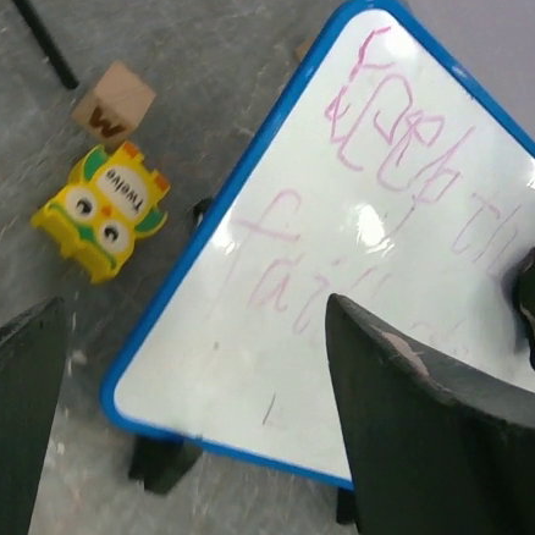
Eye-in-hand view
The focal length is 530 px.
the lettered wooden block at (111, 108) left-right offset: Left 4.4 centimetres.
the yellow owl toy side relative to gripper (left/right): Left.
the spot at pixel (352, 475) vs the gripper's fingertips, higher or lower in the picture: Lower.
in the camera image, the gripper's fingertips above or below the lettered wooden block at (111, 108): Below.
